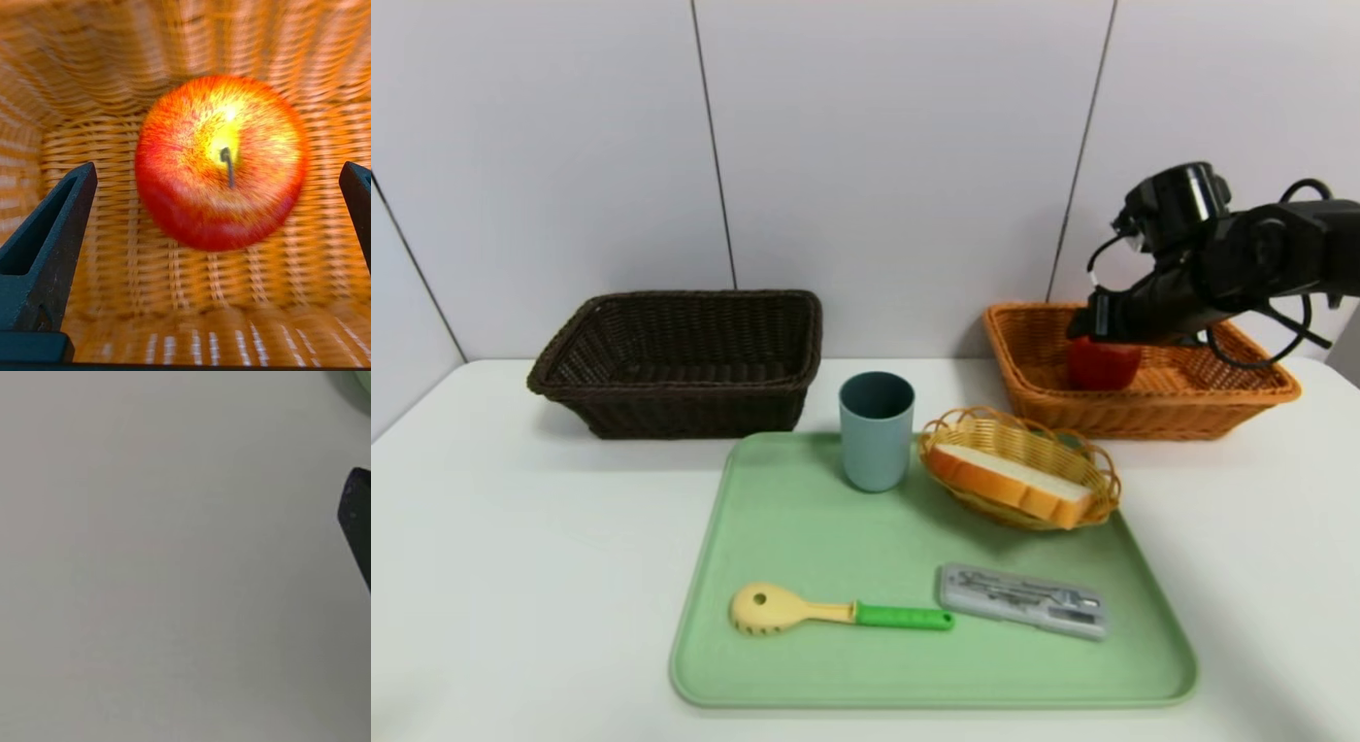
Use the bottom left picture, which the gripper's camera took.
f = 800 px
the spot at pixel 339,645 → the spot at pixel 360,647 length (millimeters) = 8
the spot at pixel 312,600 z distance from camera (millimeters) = 302
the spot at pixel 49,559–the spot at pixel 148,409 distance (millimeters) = 67
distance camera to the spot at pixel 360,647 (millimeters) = 305
